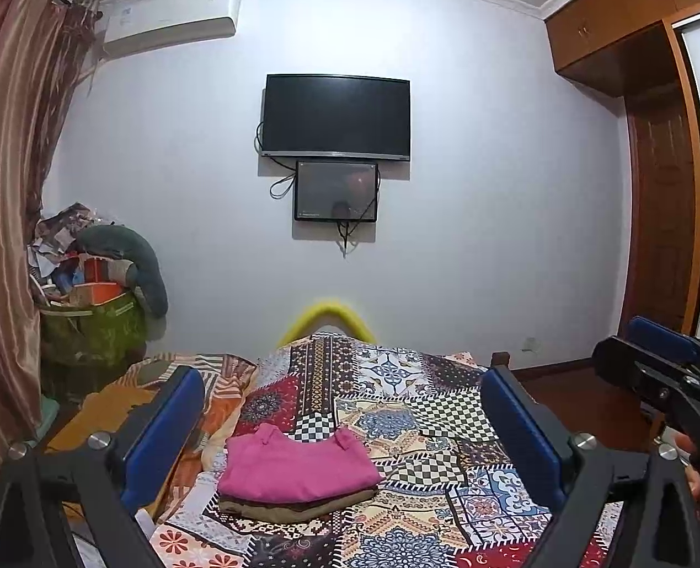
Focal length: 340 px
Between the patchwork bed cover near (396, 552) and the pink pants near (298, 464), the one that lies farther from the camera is the pink pants.
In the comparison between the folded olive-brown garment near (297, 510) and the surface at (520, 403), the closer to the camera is the surface at (520, 403).
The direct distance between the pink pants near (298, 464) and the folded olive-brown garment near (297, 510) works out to 86 mm.
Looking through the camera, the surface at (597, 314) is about 2001 mm away.
